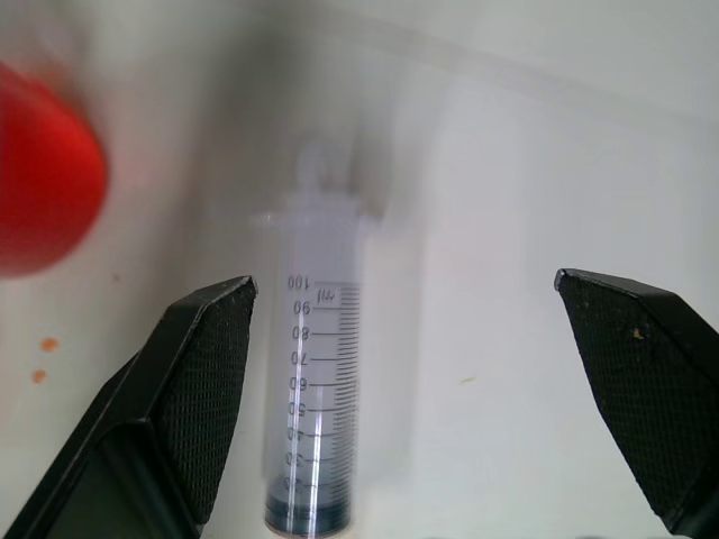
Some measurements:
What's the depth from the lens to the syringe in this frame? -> The syringe sits about 18.4 centimetres away.
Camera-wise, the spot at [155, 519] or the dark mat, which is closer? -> I can't see the dark mat here.
